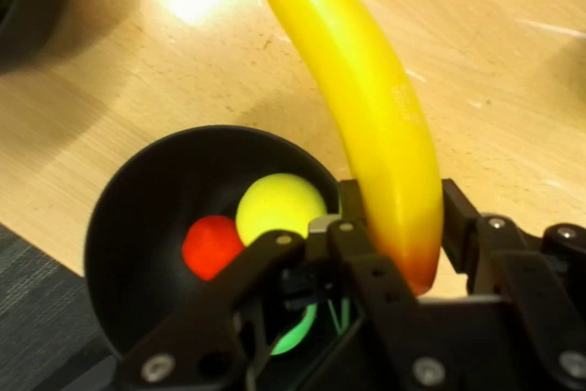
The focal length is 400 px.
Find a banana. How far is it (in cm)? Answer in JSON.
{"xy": [382, 125], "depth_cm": 14.5}
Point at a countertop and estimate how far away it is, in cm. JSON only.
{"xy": [525, 136], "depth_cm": 28.4}
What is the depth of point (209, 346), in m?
0.08
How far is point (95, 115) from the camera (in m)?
0.33
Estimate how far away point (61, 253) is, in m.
0.33
